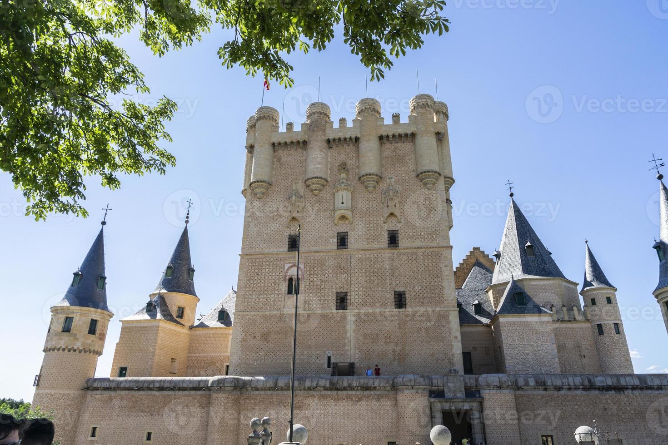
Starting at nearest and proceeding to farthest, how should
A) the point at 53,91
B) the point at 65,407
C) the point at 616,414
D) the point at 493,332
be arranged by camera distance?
the point at 53,91, the point at 616,414, the point at 65,407, the point at 493,332

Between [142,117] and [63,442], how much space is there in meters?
18.7

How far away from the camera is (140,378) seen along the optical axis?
22.2 m

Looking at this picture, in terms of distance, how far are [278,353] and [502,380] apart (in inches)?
466

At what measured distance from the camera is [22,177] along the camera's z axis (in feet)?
29.4

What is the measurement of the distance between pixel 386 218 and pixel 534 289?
10.6 metres

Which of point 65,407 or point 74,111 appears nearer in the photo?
point 74,111

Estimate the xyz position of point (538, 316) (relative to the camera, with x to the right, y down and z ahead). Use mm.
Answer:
(11429, 5250, 24734)

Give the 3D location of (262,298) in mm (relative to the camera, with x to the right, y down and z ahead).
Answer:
(-4228, 4498, 26281)

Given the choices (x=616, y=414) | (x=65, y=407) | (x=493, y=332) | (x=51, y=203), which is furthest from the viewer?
(x=493, y=332)

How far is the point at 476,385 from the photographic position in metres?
19.6

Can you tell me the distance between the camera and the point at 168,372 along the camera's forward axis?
94.8 feet

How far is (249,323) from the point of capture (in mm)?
25828

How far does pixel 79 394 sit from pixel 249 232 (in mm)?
12533

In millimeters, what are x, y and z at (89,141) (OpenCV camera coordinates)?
(-5888, -1944, 10656)

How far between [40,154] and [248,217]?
1963 centimetres

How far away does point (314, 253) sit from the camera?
26.9 m

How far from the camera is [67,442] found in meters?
21.8

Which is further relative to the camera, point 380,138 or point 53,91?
point 380,138

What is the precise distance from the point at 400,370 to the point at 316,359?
4595mm

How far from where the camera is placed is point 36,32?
7863 millimetres

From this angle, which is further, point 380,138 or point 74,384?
point 380,138

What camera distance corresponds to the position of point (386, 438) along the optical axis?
1931cm
